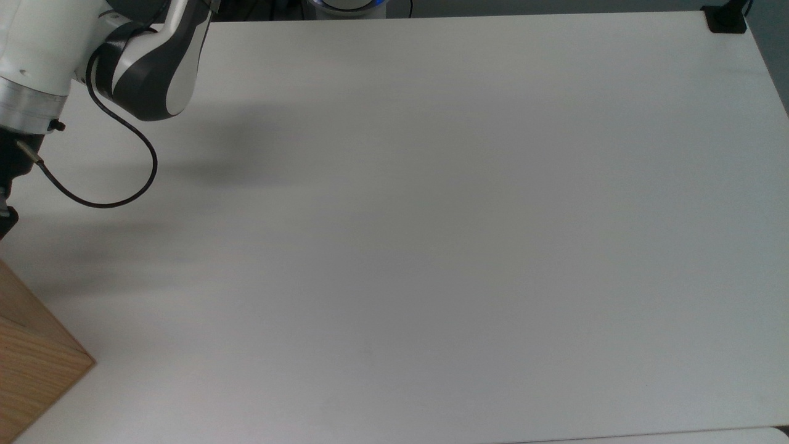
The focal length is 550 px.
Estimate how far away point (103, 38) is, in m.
0.61
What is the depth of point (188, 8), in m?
0.63
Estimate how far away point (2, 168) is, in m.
0.58
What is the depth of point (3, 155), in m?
0.57
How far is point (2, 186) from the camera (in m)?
0.59
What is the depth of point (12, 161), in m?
0.58
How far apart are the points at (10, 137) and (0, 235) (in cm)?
10.9
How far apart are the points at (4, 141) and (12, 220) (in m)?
0.08
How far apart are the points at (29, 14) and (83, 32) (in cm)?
4.9
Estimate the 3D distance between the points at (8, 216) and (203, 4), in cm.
31.5
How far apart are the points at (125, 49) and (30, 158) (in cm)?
15.8
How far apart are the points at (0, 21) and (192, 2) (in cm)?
18.8
